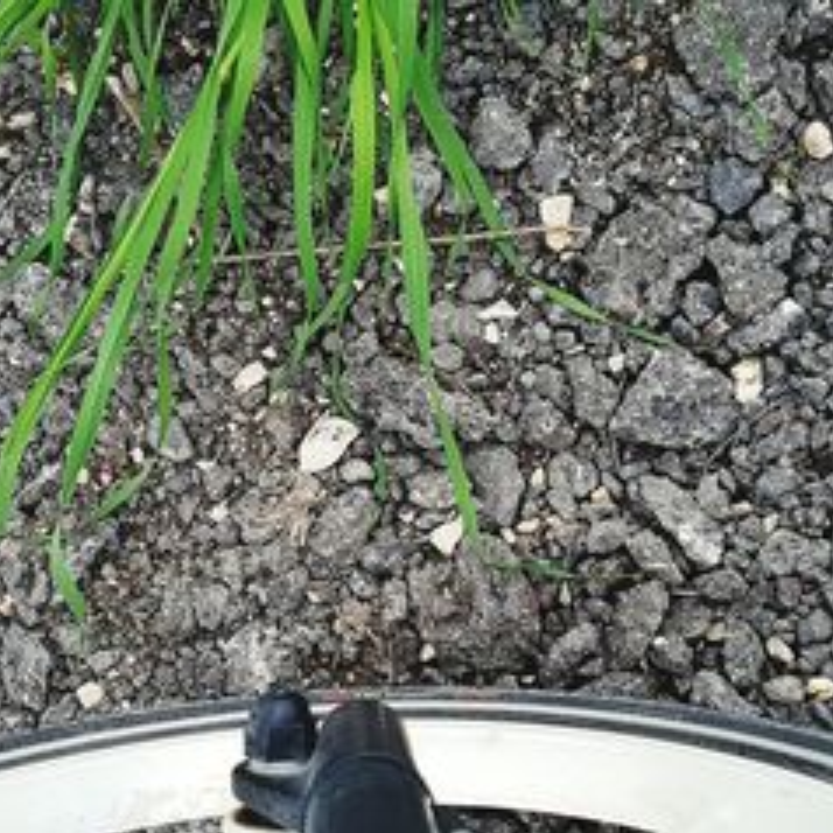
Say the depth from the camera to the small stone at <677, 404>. Estimated at 64.0 cm.
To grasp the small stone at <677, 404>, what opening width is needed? 2.5 cm or so.
